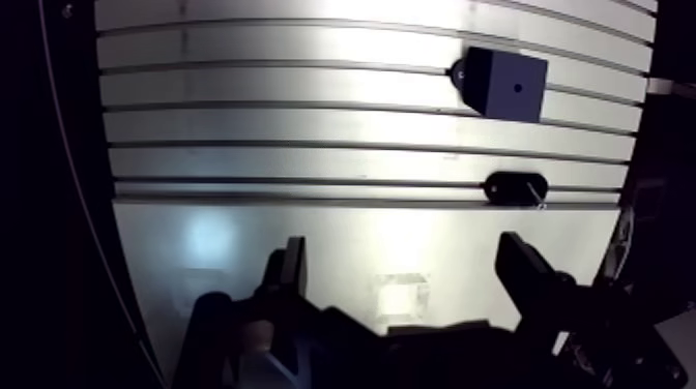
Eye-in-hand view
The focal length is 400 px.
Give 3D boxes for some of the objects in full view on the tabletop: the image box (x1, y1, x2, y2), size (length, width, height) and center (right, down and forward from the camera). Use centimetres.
dark blue box: [459, 48, 548, 122]; [8.7, 7.5, 7.1]; [18.1, -13.3, 43.6] cm
black oval bracket: [483, 172, 548, 209]; [10.4, 4.4, 3.0]; [24.3, -0.4, 51.9] cm

